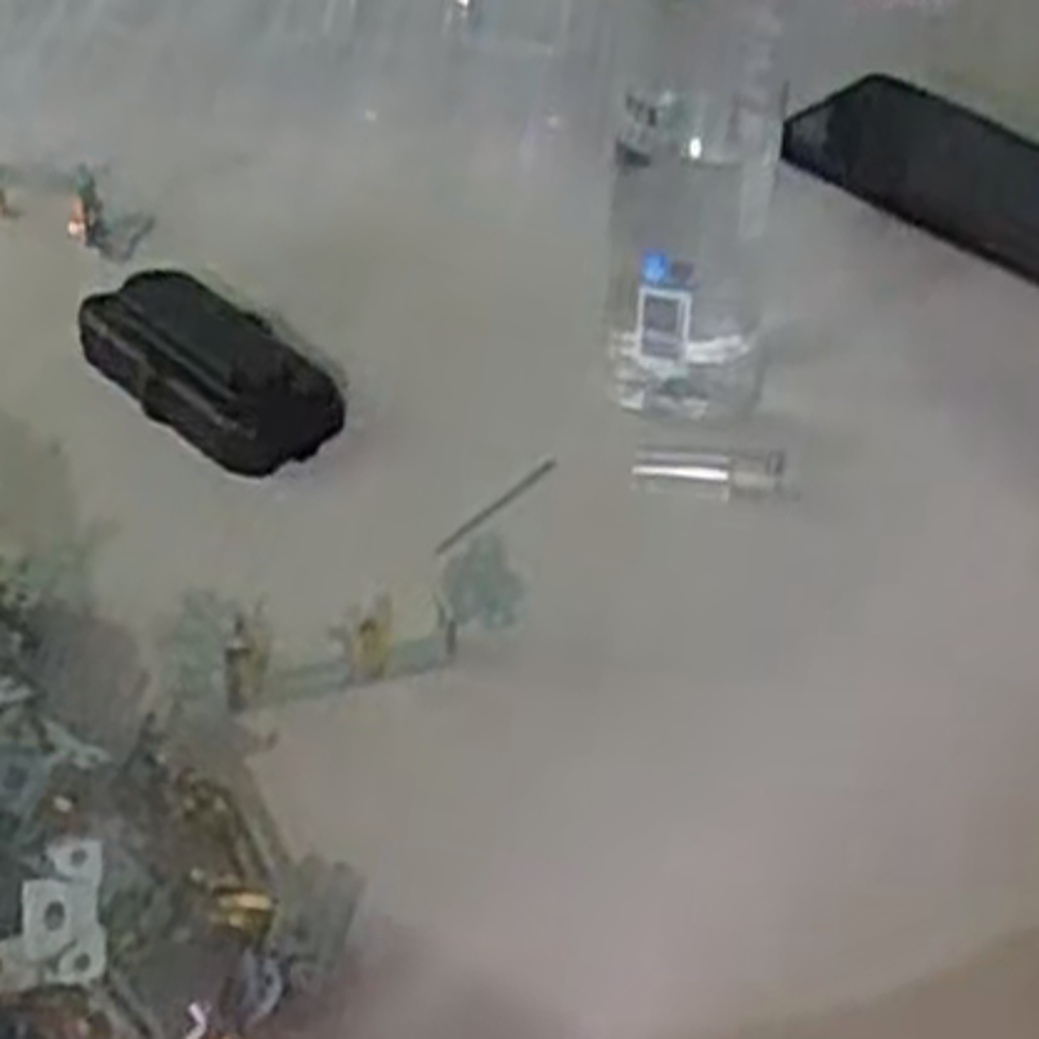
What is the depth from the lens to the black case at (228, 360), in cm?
64.8
